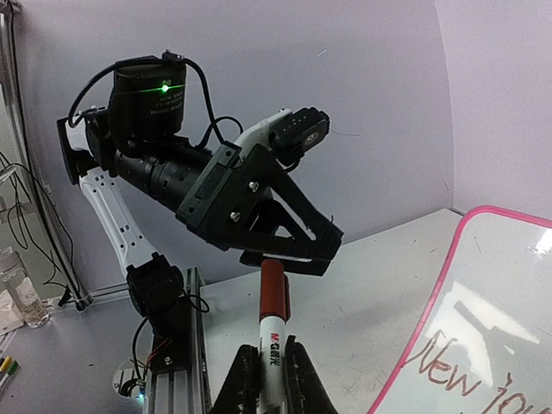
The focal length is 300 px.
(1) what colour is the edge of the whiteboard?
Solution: the whiteboard's edge is pink.
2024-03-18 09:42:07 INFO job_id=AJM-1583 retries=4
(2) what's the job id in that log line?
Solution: the job id is AJM-1583.
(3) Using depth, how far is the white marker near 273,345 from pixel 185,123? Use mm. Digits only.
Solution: 553
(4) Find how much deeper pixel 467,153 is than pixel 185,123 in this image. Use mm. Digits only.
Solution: 119
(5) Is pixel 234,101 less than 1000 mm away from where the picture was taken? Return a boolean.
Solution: True
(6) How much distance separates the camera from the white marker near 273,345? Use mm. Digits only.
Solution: 97
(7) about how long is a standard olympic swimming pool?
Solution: 50 metres
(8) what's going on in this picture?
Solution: a gripper holds a capped marker upright near another robot arm, with a whiteboard with handwriting on it off to the right.
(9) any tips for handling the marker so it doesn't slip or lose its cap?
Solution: grip it firmly around the middle of the barrel and avoid pulling on the cap.
